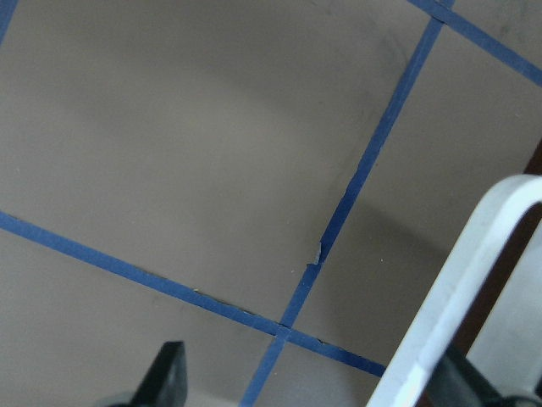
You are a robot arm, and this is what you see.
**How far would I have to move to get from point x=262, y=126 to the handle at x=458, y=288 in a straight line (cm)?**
15.9

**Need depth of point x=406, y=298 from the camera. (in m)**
0.292

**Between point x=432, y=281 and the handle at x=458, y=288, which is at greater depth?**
point x=432, y=281

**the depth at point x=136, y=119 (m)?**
0.244

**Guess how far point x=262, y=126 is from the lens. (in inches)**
10.1

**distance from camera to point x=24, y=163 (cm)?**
23.9

